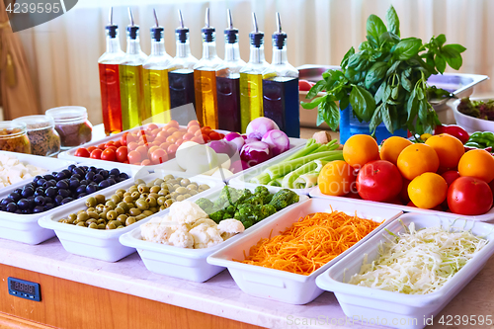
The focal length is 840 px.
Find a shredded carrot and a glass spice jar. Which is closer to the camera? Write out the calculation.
Shredded carrot: at (310, 242), depth ≈ 130.8 cm
Glass spice jar: at (41, 134), depth ≈ 188.5 cm
Comparison: 130.8 < 188.5
Closer: shredded carrot
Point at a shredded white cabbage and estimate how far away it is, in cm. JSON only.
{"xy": [419, 260], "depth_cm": 123.5}
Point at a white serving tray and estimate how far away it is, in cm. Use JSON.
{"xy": [281, 278], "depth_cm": 120.7}
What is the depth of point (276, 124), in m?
1.81
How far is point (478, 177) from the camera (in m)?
1.40
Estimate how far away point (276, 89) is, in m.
1.80
